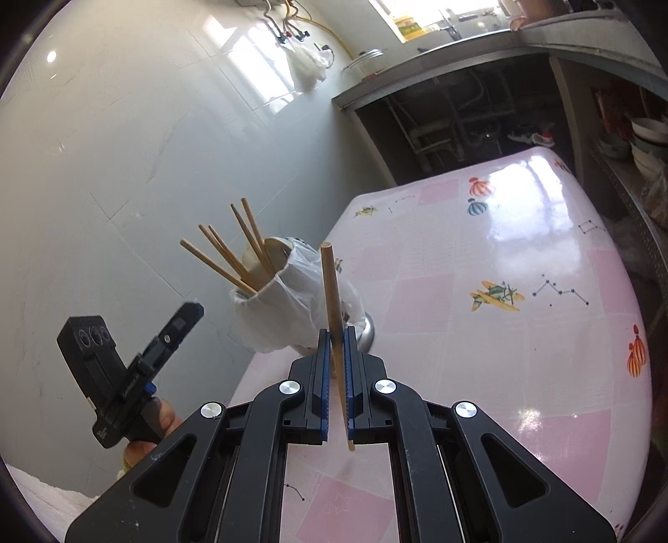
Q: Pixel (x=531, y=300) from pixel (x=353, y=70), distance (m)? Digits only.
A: 1.499
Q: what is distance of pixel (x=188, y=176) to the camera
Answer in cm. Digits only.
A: 58.9
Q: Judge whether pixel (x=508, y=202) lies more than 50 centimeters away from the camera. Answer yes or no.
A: No.
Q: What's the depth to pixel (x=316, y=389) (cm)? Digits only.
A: 7.8
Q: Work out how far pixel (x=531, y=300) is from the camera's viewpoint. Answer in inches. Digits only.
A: 9.4
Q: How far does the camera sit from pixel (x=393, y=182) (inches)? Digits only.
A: 53.2
